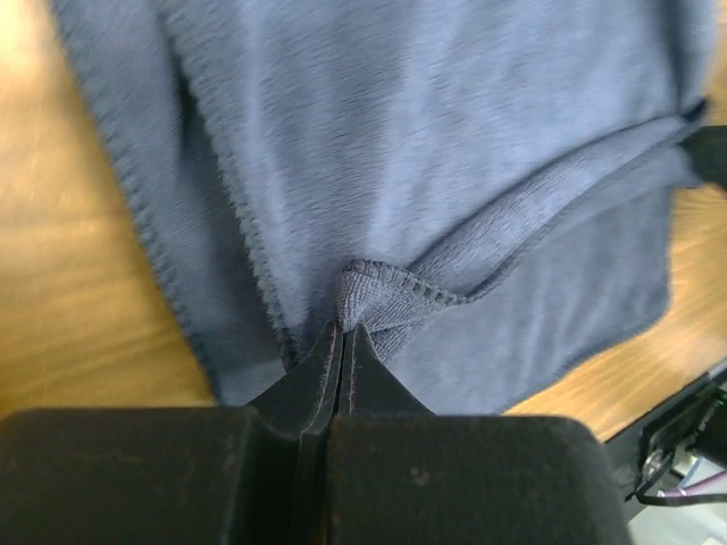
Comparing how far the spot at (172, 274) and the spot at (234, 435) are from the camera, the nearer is the spot at (234, 435).
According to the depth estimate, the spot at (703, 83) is 0.23 m from the camera.
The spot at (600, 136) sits 0.21 m from the camera.
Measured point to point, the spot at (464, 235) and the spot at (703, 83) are 0.17 m apart.
